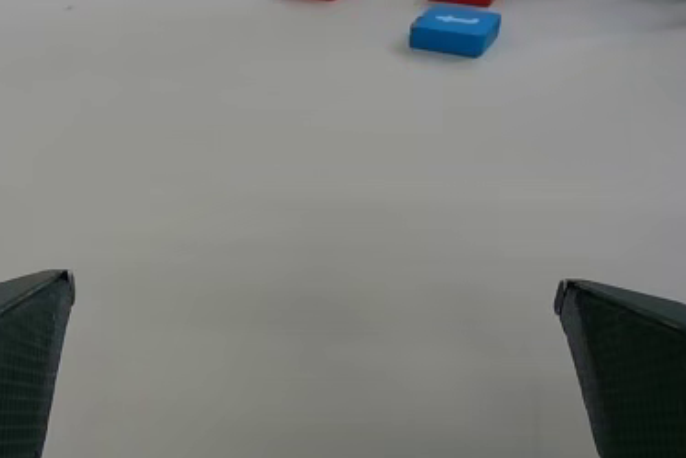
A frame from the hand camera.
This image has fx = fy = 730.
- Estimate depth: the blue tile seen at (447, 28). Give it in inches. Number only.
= 11.5
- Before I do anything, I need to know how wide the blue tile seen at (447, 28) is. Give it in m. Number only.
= 0.034
